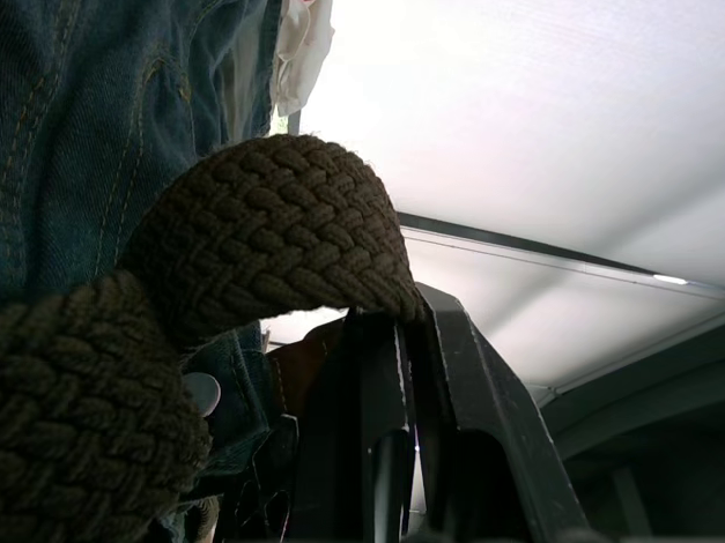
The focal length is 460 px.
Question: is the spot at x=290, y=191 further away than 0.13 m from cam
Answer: No

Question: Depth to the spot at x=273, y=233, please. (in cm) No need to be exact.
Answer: 7 cm

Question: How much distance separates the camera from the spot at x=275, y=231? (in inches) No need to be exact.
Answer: 3 in

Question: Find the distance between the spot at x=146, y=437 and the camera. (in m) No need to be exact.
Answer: 0.07 m

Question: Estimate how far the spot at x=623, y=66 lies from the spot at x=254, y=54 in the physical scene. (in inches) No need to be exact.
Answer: 33 in

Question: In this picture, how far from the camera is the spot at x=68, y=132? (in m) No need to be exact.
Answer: 0.13 m

